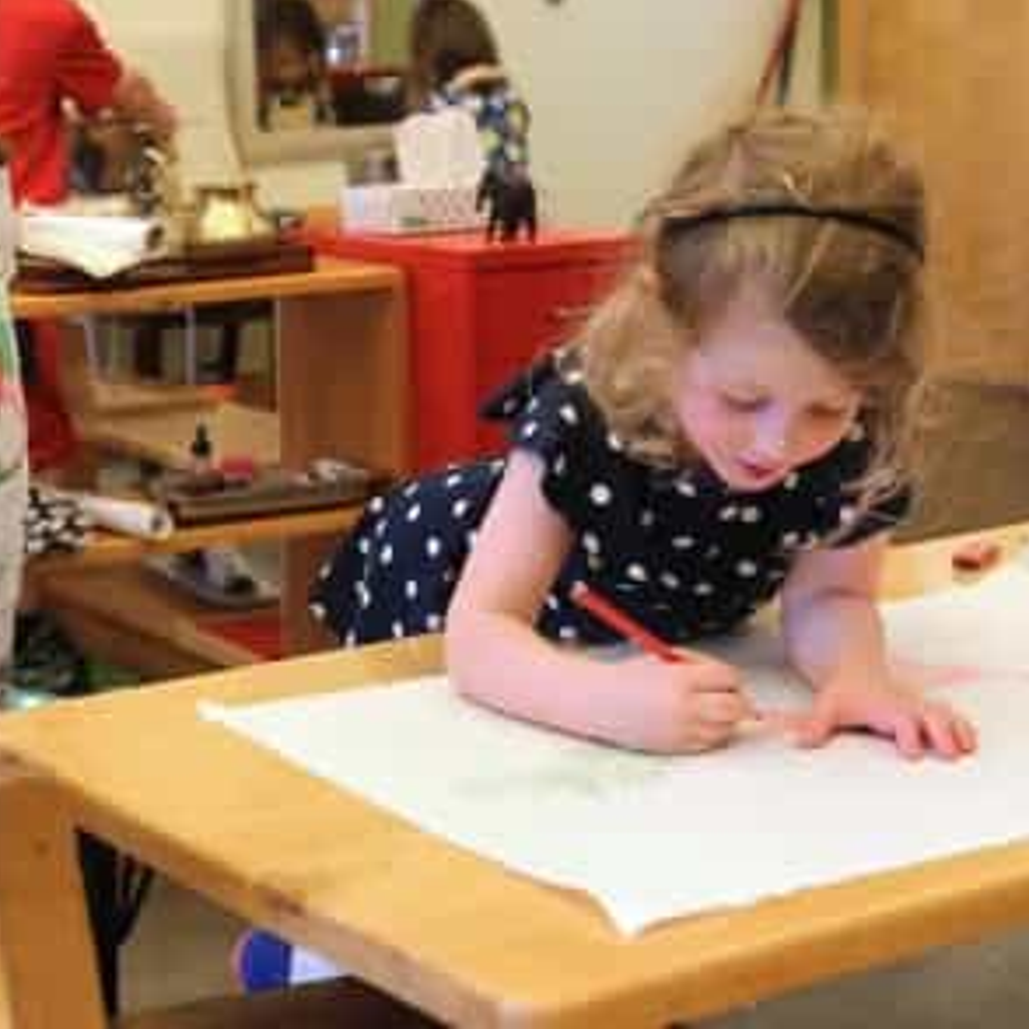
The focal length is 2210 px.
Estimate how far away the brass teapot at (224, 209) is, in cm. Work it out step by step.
Edges: (185, 218), (272, 219)
Physical span ~ 11.0 cm
Span in pixels = sqrt((272 - 185)**2 + (219 - 218)**2) = 87 px
Distance = focal length * physical span / span in pixels = 2210 * 11.0 / 87 = 279.4 cm
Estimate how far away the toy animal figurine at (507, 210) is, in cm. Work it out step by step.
Edges: (507, 173), (507, 240)
Physical span ~ 9.0 cm
Span in pixels = 240 - 173 = 67 px
Distance = focal length * physical span / span in pixels = 2210 * 9.0 / 67 = 296.9 cm
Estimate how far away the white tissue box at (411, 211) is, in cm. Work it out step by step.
Edges: (340, 208), (478, 208)
Physical span ~ 19.2 cm
Span in pixels = 478 - 340 = 138 px
Distance = focal length * physical span / span in pixels = 2210 * 19.2 / 138 = 307.5 cm
